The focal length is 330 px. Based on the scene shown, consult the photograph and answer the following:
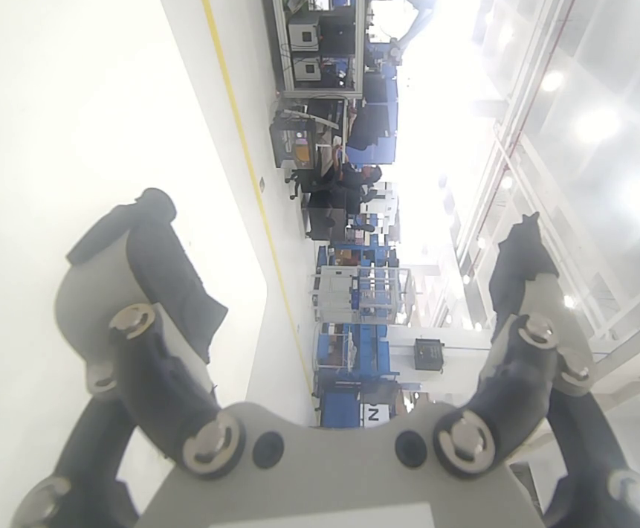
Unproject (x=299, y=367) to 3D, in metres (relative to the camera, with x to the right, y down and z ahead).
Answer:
(-0.257, 1.530, 5.521)

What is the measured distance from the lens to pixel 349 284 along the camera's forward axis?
6353 millimetres

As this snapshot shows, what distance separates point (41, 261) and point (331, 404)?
289.88 inches

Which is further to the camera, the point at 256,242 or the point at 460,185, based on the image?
the point at 460,185

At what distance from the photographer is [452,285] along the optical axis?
24.169ft

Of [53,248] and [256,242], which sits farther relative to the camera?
[256,242]

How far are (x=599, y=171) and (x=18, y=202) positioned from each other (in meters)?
5.568

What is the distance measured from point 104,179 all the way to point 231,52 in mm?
2279

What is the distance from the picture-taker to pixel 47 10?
270 millimetres

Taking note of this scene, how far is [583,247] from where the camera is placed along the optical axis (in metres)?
4.417

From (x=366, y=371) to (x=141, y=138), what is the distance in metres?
7.159

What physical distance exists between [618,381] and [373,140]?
4.704m

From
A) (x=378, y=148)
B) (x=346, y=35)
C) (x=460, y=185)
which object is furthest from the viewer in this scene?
(x=460, y=185)

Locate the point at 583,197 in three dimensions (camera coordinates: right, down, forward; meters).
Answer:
(3.791, -0.967, 4.323)

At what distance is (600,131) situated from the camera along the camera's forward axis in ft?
12.588

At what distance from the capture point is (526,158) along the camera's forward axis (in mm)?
5390

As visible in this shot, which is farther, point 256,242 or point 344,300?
point 344,300

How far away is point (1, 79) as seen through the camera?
247mm

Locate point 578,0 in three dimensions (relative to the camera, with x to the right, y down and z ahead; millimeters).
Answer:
(3694, -3744, 3859)

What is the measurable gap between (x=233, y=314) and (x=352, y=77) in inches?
118.02

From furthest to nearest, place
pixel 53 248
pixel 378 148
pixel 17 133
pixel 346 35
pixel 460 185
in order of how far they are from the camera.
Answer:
pixel 460 185 > pixel 378 148 > pixel 346 35 > pixel 53 248 > pixel 17 133

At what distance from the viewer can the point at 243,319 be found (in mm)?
826

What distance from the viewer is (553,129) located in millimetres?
4691
